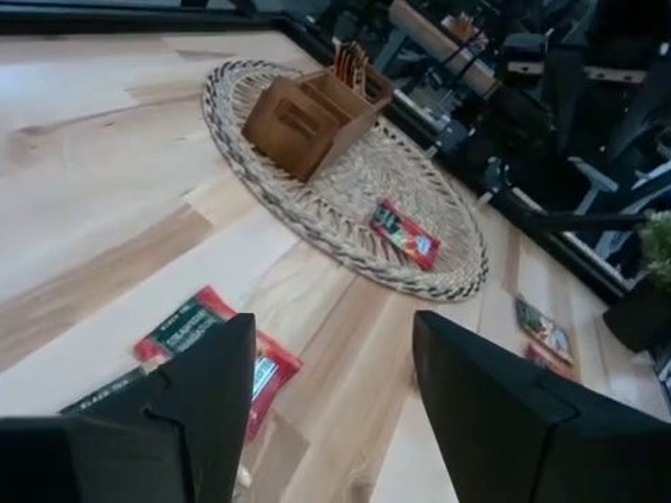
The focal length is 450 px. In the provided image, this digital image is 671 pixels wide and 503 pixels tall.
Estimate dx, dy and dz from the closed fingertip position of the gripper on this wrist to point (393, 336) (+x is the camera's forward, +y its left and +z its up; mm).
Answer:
(248, -44, -46)

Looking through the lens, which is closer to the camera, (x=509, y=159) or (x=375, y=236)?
(x=375, y=236)

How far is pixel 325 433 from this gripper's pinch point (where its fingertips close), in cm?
17.1

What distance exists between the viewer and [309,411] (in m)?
0.263

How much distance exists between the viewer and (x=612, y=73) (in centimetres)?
40.0

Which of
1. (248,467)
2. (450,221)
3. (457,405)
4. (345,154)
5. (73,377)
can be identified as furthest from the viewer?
(450,221)

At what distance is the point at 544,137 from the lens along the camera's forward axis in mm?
660

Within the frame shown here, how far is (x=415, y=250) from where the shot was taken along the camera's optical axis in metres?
0.453

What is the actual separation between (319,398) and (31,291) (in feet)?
0.554

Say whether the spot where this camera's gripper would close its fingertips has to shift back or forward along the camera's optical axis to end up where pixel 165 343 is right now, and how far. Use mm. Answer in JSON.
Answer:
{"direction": "forward", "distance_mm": 125}

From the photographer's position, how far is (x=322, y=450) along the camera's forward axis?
9.83 inches

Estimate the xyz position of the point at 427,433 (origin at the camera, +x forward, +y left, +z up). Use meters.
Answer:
(0.307, -0.061, -0.122)

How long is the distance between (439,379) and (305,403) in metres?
0.189

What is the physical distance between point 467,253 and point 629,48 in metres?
0.239

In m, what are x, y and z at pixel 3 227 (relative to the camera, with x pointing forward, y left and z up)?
(0.224, 0.176, 0.013)

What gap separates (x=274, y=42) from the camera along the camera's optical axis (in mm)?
664

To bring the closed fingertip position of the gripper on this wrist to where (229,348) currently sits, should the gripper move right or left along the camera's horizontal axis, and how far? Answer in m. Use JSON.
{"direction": "left", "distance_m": 0.020}

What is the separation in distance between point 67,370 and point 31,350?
1.9 centimetres

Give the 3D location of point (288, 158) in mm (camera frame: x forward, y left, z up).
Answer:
(415, 44, 85)

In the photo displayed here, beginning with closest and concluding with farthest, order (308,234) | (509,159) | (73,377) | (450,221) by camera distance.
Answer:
(73,377) → (308,234) → (450,221) → (509,159)

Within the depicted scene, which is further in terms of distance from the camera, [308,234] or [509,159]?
[509,159]

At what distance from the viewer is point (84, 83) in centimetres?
34.4

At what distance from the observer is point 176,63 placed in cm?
45.1

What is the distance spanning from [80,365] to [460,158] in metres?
0.638

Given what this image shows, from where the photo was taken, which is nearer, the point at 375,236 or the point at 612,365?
the point at 375,236

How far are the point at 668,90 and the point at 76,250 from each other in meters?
0.441

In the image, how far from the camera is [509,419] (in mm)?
69
